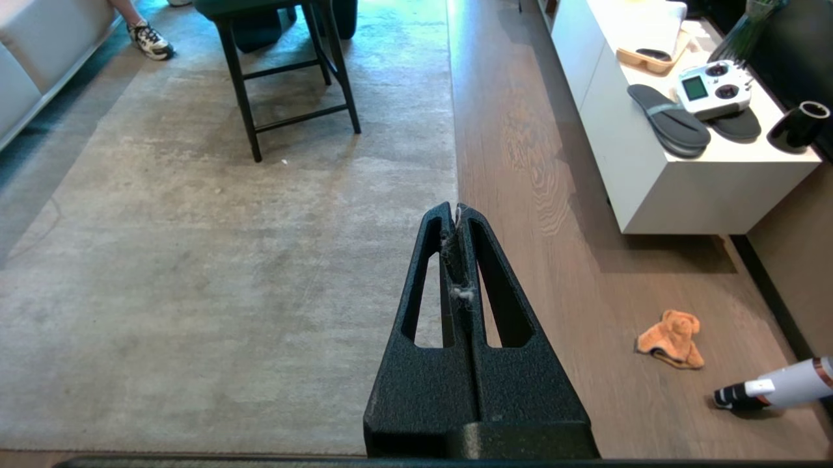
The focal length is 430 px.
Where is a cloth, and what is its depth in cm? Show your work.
Position in the image: (671, 330)
Opposite edges: (666, 362), (686, 312)
Size in the image = √((686 − 666)² + (362 − 312)²) = 54 px
Actual size ≈ 15.5 cm
Depth = focal length × actual size / size in the image = 430 × 15.5 / 54 = 123.4 cm
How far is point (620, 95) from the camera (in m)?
1.284
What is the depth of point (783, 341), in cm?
118.4
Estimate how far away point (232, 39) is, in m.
1.267
